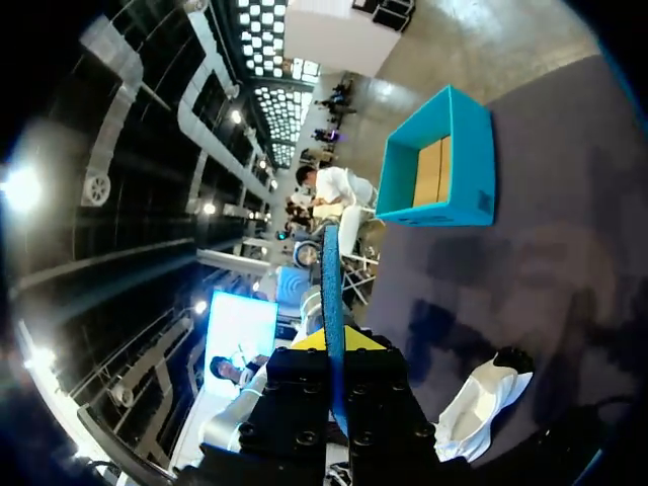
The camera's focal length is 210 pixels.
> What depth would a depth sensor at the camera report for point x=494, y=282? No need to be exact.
Roughly 1ft
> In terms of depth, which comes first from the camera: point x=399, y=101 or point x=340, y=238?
Point x=340, y=238
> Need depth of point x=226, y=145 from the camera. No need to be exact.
Roughly 19ft
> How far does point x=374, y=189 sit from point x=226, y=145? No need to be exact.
Roughly 20ft
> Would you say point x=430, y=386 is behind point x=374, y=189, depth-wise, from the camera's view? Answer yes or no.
No
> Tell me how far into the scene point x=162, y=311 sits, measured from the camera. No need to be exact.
Roughly 13ft
